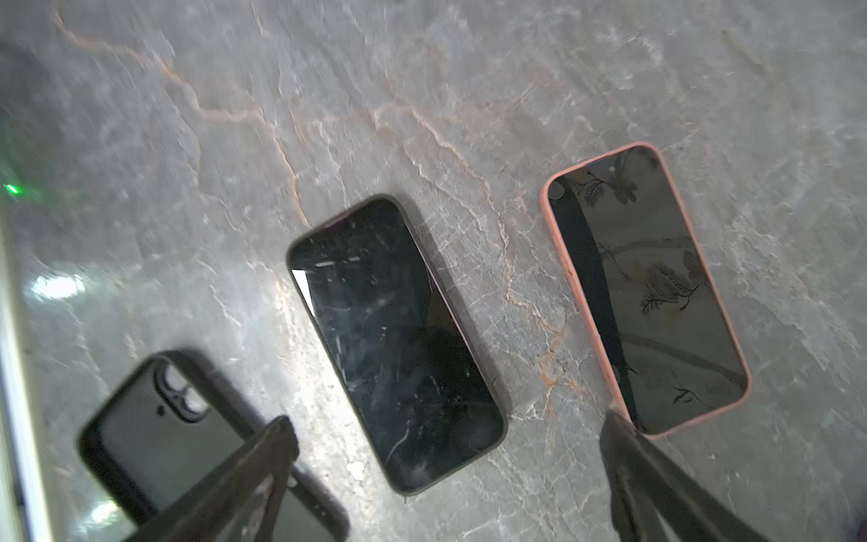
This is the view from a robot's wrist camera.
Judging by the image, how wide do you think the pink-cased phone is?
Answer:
7.5 cm.
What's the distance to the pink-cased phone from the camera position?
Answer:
17.5 cm.
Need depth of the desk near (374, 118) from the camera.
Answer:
19.5 cm.
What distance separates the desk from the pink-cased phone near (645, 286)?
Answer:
18.8 cm.
